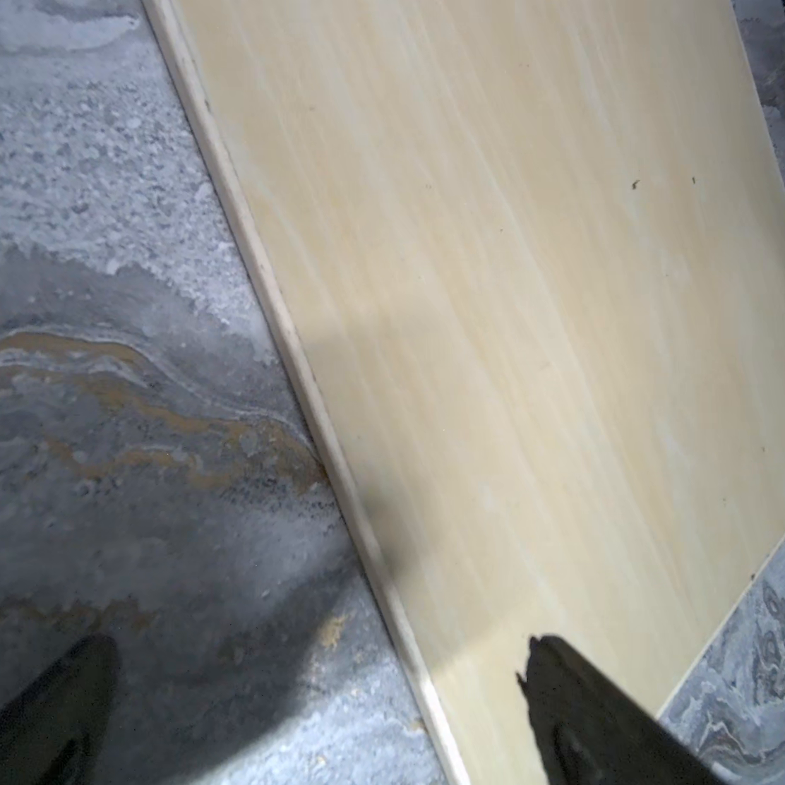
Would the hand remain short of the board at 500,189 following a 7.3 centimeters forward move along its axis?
yes
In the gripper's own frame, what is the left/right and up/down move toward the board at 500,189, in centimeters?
right: 5.9, up: 7.5
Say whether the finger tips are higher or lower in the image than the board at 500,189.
lower
